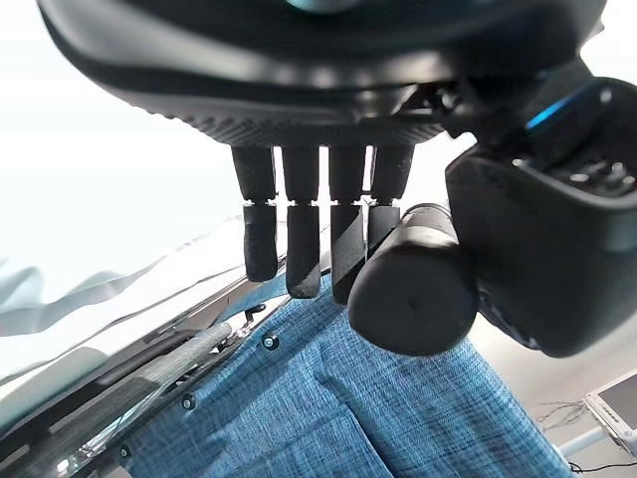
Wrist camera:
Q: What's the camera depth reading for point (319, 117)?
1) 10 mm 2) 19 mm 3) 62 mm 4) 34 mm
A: 3
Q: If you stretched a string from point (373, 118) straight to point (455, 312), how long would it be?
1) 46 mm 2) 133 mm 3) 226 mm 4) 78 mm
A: 1
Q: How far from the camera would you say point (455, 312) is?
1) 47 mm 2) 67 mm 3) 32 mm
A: 2
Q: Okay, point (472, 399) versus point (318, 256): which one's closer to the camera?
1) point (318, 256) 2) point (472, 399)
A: 1
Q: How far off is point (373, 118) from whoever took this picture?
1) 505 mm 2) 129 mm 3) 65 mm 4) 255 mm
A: 3
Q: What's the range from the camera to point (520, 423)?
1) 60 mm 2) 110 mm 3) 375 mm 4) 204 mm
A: 4
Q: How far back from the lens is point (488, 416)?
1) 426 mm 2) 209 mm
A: 2
